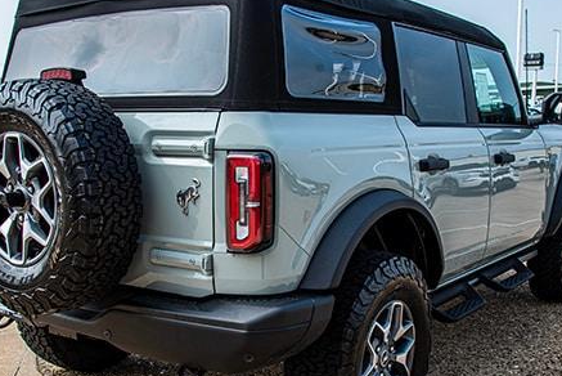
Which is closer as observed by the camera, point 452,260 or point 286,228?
point 286,228

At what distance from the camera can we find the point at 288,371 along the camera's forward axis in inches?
111

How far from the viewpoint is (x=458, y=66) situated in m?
4.08

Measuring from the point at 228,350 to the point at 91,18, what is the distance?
1638 mm

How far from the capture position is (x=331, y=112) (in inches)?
113

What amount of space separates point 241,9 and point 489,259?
2.42m

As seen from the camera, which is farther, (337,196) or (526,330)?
(526,330)

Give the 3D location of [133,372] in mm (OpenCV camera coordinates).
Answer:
(-812, 1016, 3909)

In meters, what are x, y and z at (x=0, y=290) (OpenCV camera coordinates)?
(-1.03, 0.38, 2.63)

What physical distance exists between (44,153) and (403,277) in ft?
4.96

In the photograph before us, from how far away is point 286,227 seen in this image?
2532mm

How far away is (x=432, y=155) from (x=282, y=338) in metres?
1.35

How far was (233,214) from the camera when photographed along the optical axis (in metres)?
2.47

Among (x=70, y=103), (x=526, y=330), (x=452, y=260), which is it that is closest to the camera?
(x=70, y=103)

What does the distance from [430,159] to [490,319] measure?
6.58ft

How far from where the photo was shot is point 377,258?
9.64 ft

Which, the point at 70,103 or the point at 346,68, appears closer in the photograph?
the point at 70,103

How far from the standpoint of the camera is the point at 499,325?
4.75 metres

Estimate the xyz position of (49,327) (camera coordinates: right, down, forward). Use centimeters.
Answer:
(-95, 57, 294)

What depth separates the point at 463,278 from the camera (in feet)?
13.1

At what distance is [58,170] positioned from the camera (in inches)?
94.5

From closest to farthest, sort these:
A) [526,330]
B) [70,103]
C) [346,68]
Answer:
[70,103] < [346,68] < [526,330]

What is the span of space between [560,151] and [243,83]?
10.9 ft
